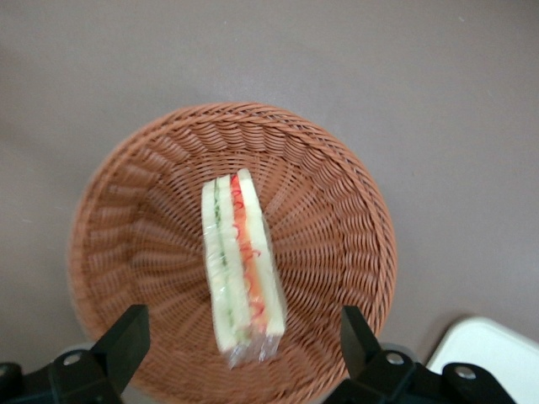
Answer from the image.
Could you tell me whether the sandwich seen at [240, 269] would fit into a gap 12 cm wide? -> yes
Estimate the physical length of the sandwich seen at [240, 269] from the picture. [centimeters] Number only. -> 15.5
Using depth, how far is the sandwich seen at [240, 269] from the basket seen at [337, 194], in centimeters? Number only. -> 12.5
